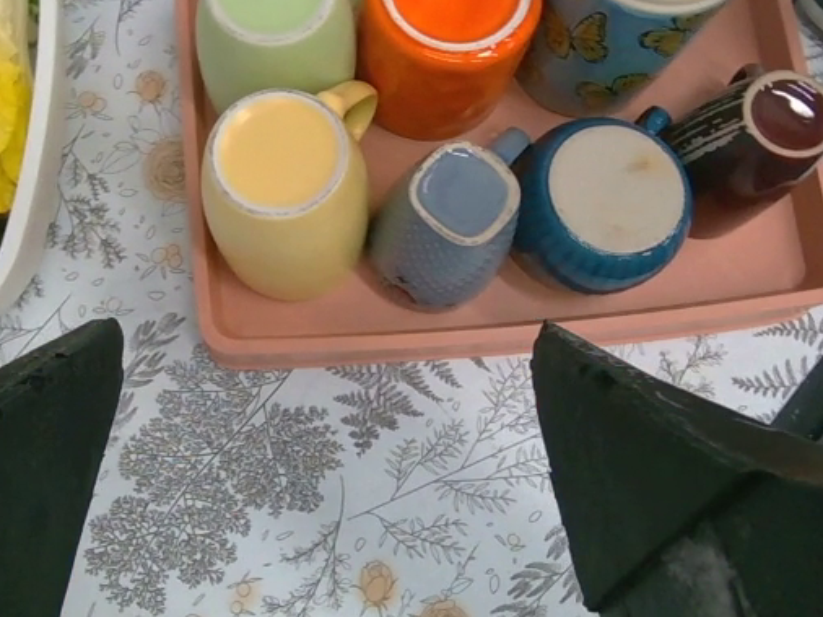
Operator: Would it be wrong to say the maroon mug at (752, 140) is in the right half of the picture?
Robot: no
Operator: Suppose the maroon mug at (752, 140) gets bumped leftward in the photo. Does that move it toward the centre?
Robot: yes
